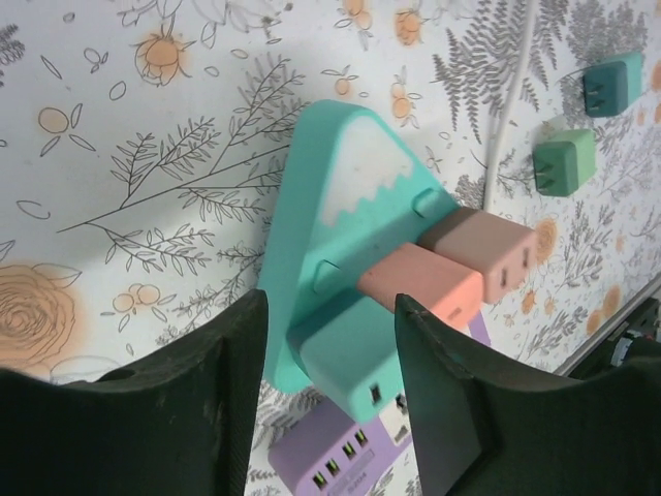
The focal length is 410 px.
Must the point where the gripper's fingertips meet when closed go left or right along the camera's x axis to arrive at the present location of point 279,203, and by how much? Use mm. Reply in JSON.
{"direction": "left", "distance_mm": 23}

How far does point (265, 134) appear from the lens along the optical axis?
0.195 m

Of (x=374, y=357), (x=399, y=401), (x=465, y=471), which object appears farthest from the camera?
(x=399, y=401)

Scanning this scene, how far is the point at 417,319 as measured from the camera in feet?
0.371

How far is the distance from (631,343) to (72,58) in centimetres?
56.9

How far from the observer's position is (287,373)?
7.03 inches

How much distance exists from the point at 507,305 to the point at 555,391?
0.324m

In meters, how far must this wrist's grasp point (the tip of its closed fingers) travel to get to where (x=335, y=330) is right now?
0.025

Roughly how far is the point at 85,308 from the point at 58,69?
0.093 metres

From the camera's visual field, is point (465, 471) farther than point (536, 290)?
No

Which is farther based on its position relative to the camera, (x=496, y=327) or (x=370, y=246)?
(x=496, y=327)

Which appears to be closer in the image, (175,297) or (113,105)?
(113,105)

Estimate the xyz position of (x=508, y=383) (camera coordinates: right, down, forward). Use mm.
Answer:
(30, 22, 66)

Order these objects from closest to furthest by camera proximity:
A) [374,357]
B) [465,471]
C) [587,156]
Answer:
[465,471] → [374,357] → [587,156]

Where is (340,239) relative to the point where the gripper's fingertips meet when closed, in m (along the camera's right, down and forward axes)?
(0.005, -0.023, 0.030)

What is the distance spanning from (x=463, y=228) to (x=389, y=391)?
0.091 meters

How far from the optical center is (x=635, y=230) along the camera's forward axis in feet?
1.494

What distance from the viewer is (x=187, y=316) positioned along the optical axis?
191 mm

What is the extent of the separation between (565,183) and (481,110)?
94 mm

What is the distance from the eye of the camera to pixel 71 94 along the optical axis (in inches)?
5.93

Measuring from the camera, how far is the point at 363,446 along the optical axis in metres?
0.229

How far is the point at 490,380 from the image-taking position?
0.069m

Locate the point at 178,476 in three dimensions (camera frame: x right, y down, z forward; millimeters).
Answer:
(-27, 41, 72)

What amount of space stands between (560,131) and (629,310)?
0.981 feet

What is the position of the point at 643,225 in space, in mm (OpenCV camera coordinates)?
(369, -27, 465)

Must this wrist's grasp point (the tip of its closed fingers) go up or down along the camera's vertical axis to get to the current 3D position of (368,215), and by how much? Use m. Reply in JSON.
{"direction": "up", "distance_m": 0.034}

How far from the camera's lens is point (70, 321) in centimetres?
16.4
